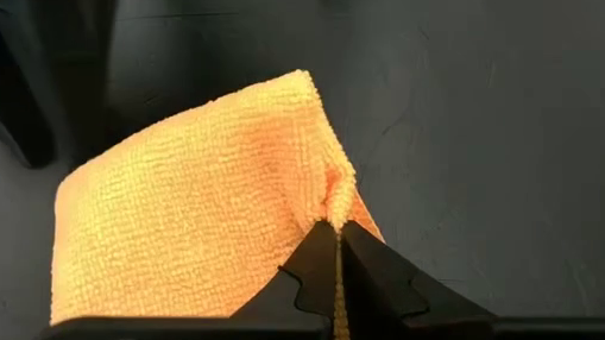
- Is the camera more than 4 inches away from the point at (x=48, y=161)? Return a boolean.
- True
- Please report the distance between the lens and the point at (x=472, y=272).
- 0.127 metres.
